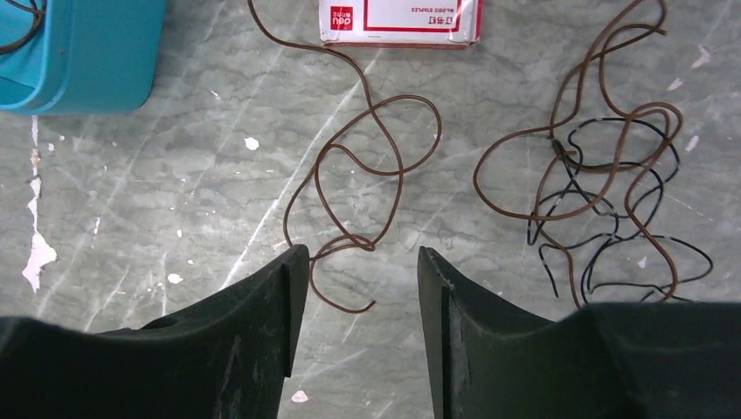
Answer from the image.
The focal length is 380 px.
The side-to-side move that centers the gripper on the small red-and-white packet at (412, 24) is 0.021 m to the right.
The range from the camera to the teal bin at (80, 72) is 0.149 m.
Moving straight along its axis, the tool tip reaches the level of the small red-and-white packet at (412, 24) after 0.089 m.
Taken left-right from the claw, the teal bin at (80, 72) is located 0.112 m to the left.
